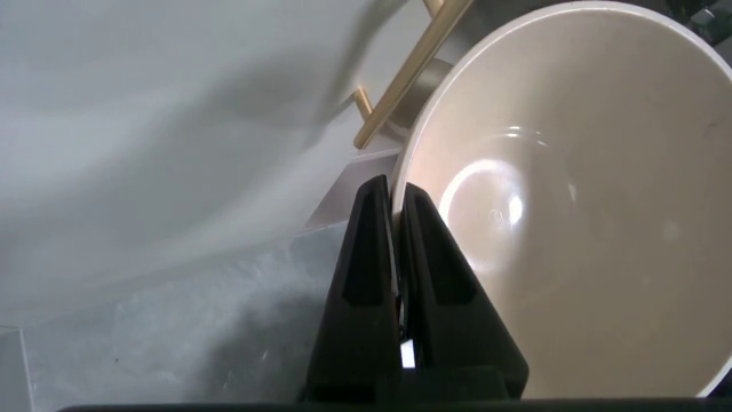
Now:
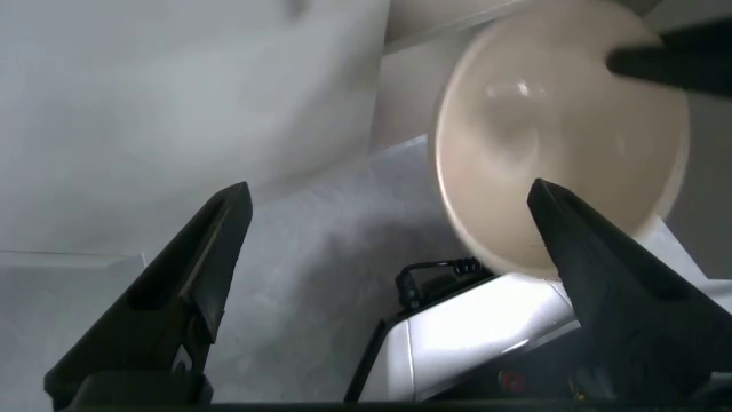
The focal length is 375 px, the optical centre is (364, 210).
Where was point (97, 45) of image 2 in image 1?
[190, 159]
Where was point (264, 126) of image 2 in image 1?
[244, 212]
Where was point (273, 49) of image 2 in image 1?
[286, 165]
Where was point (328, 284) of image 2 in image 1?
[241, 357]
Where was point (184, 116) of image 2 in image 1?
[200, 203]
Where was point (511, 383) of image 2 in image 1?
out of view
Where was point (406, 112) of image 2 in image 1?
[326, 201]
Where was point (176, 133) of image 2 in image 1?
[183, 215]
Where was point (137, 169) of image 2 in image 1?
[130, 242]
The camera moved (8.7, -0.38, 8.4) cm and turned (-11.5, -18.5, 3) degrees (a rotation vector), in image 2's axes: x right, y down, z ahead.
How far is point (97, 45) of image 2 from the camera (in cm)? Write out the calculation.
Same point in image 1: (190, 159)
Lens distortion: small
Corrected for the turn = (190, 159) rotated by (11.5, 18.5, -3) degrees = (314, 93)
Disparity in x = 314 - 97 = 217 px
Pixels from centre = 314 - 364 = -50 px
Depth = (focal length · move right - pixels from centre · move ahead) / disparity = (375 · 8.7 - (-50) · 8.4) / 217 = (3262.5 - (-420)) / 217 = 3682.5 / 217 = 17.0 cm
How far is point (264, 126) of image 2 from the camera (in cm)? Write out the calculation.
Same point in image 1: (244, 212)
Lens distortion: small
Corrected for the turn = (244, 212) rotated by (11.5, 18.5, -3) degrees = (367, 140)
Disparity in x = 367 - 264 = 103 px
Pixels from centre = 367 - 364 = 3 px
Depth = (focal length · move right - pixels from centre · move ahead) / disparity = (375 · 8.7 - 3 · 8.4) / 103 = (3262.5 - 25.2) / 103 = 3237.3 / 103 = 31.4 cm
